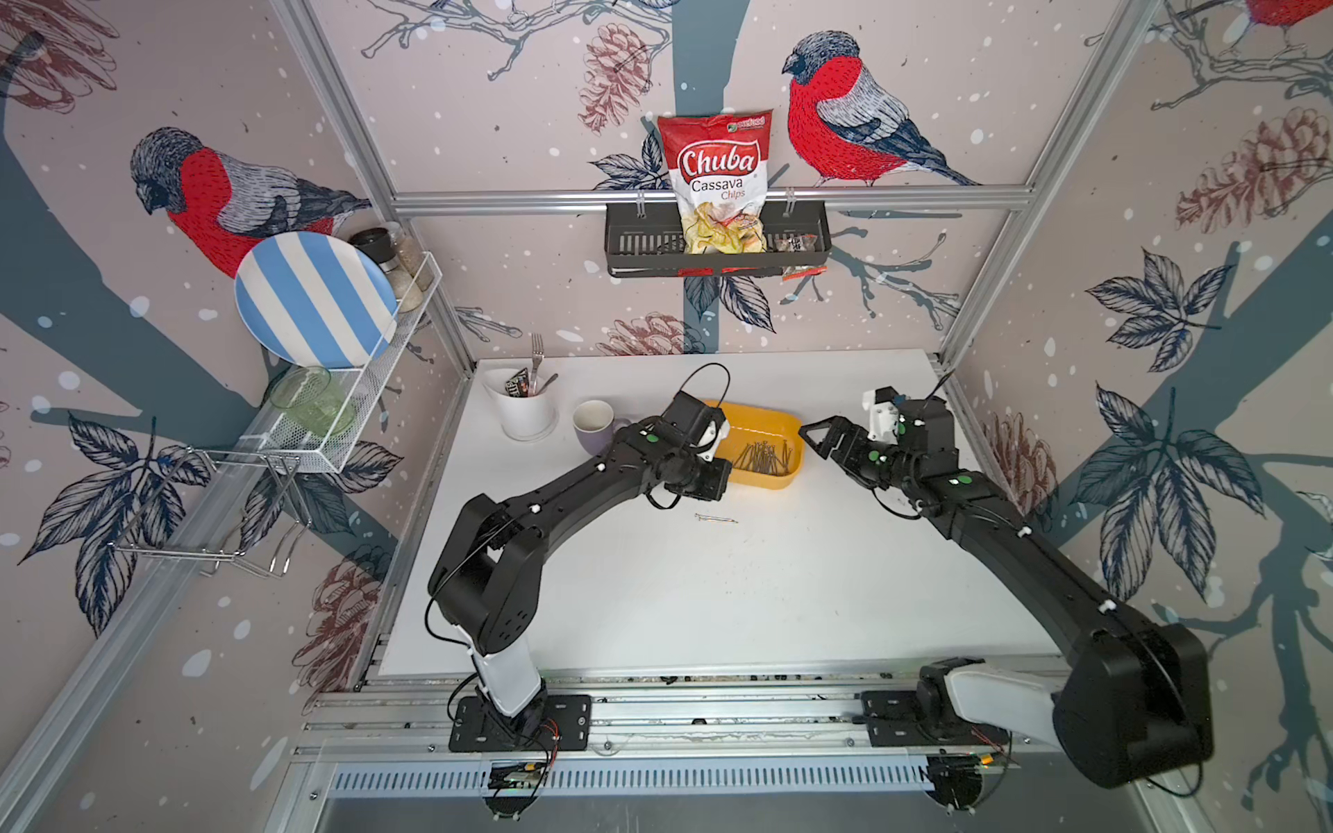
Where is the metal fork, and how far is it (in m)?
(535, 341), 1.073 m
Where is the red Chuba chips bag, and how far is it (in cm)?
(724, 211), 86.9 cm
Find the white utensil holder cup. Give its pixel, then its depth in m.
(523, 416), 1.019 m
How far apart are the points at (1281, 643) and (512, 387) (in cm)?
119.4
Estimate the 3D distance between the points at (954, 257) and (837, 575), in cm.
72.6
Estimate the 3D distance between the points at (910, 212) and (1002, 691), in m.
0.845
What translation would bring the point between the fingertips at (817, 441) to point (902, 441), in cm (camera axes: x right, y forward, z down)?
6.6, -17.1, -1.5
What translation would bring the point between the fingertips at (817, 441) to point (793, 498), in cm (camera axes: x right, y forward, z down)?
-0.5, 16.3, 12.5
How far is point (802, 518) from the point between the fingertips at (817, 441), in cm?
20.8
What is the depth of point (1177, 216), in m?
0.688
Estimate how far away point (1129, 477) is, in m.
0.779
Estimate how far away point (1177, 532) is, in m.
0.705
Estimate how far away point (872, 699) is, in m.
0.765
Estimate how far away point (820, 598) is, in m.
0.878
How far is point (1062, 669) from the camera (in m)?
0.822
